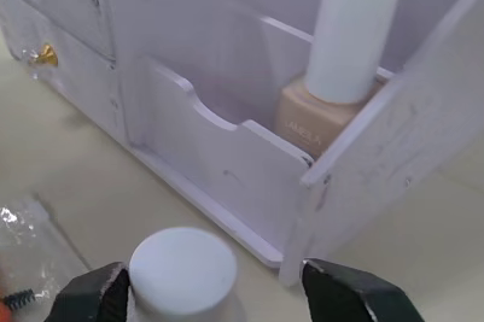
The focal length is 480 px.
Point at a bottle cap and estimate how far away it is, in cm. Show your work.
Pixel: (182, 268)
Edges: (129, 273), (237, 273)
Size in pixels = 237 - 129 = 108 px
Actual size ≈ 2.1 cm
Depth = focal length × actual size / size in pixels = 480 × 2.1 / 108 = 9.3 cm
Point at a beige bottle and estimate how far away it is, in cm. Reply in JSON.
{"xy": [320, 101], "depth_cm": 17.6}
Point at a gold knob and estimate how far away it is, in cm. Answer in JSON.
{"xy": [46, 57], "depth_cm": 28.1}
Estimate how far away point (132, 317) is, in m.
0.10
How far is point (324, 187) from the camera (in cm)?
16.9
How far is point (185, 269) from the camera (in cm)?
9.3
